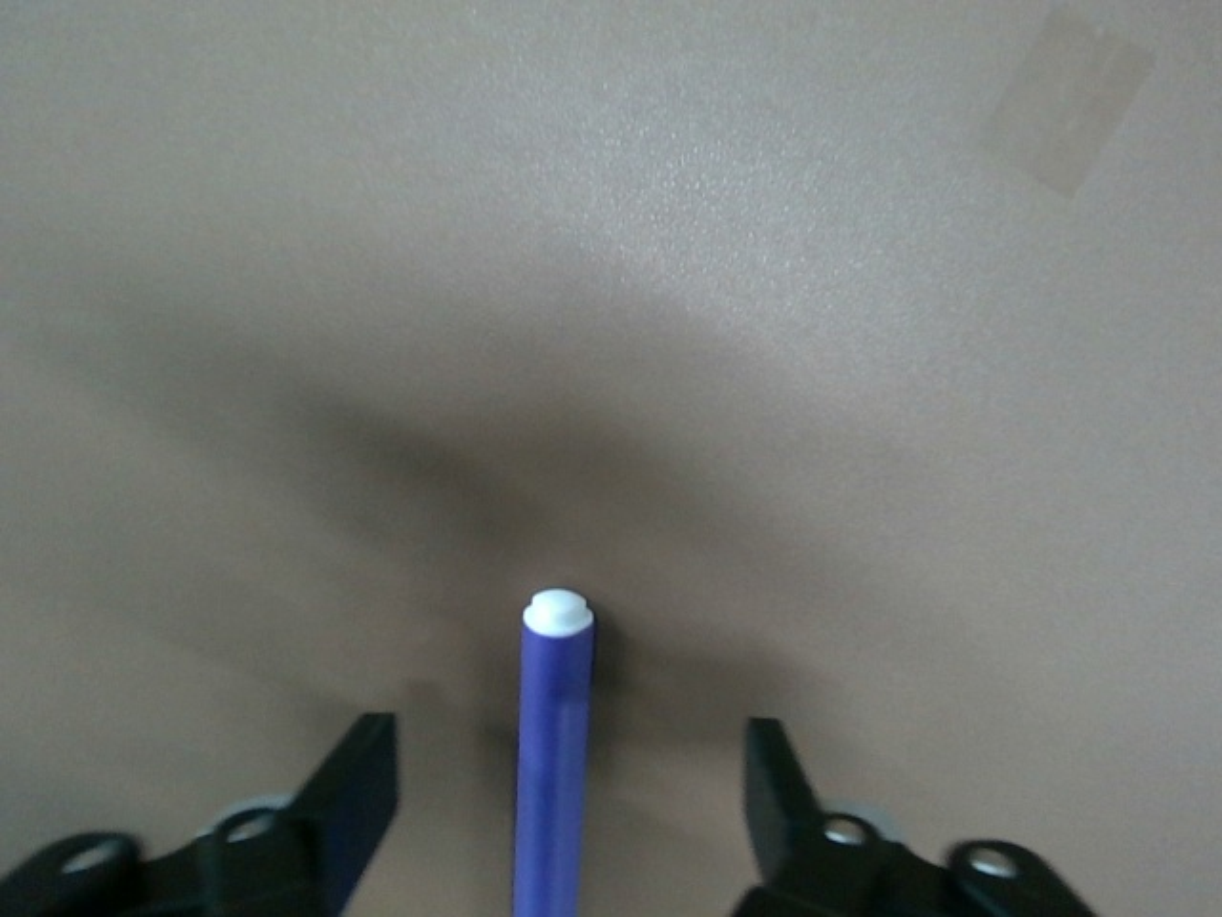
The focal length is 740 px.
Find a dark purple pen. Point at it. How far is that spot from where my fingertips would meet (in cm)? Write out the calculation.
Where the fingertips would meet: pixel (570, 746), depth ≈ 16.4 cm
Dark purple pen: pixel (556, 753), depth ≈ 15.7 cm
Forward = object depth − fingertip depth = 15.7 − 16.4 = -0.7 cm
Right of the fingertips ≈ -0.2 cm
Down from the fingertips ≈ -0.1 cm
Distance = √(forward² + right² + down²) = √((-0.7)² + (-0.2)² + (-0.1)²) = 0.7 cm
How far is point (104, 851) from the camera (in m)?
0.10
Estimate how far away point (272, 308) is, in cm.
14.8
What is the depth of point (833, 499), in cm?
15.8
